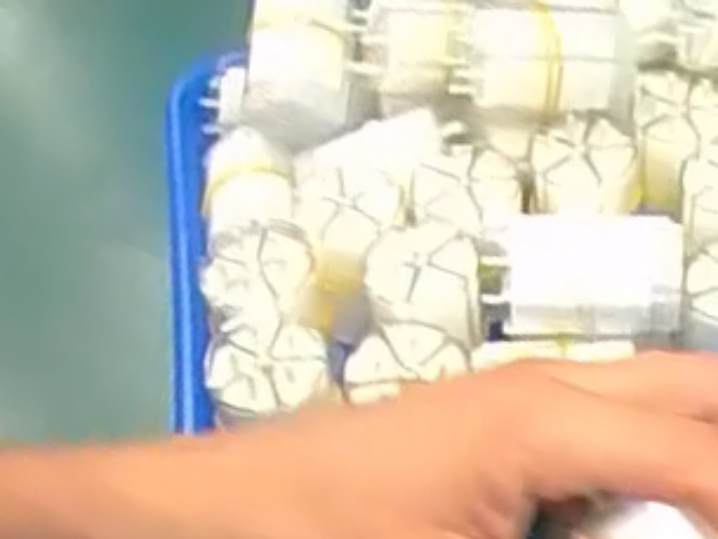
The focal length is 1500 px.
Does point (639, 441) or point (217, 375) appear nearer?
point (639, 441)

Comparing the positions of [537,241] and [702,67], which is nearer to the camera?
[537,241]

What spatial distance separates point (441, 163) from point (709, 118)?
0.099 m

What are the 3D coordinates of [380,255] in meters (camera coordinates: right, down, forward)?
(0.007, -0.005, 0.512)

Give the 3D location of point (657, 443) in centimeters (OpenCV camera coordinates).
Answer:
(6.7, 3.9, 33.0)

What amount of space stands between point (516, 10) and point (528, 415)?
248mm

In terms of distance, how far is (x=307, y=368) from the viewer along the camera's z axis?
48.2 centimetres

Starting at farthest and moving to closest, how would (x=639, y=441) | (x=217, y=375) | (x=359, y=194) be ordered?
(x=359, y=194) > (x=217, y=375) > (x=639, y=441)

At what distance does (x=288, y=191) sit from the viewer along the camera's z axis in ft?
1.904

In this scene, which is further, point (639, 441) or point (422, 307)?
point (422, 307)

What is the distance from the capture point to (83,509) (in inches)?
14.24

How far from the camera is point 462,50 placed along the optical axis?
55.6 cm

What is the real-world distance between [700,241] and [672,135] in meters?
0.060

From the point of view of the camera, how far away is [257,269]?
1.683 feet

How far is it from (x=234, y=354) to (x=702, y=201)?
0.550 ft

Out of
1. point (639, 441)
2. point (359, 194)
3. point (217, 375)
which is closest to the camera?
point (639, 441)

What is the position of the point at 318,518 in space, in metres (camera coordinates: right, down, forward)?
(-0.009, 0.056, 0.335)

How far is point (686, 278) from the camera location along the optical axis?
0.477 m

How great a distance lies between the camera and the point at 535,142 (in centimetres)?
54.6

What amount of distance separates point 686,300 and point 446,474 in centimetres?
17.3

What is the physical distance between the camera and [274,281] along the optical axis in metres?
0.511

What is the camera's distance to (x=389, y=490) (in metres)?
0.335
